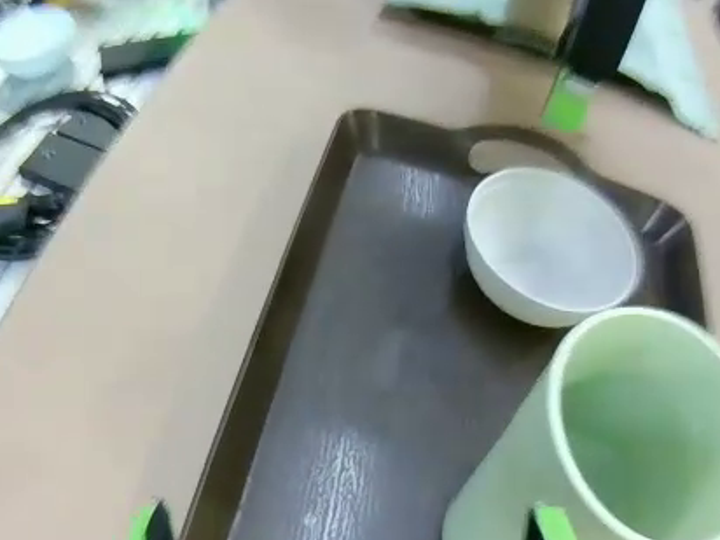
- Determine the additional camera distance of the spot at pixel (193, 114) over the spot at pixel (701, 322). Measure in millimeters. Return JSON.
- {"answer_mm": 85}
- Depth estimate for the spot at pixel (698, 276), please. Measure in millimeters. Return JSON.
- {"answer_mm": 420}
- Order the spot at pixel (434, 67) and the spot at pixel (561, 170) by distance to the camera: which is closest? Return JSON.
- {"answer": "spot at pixel (561, 170)"}
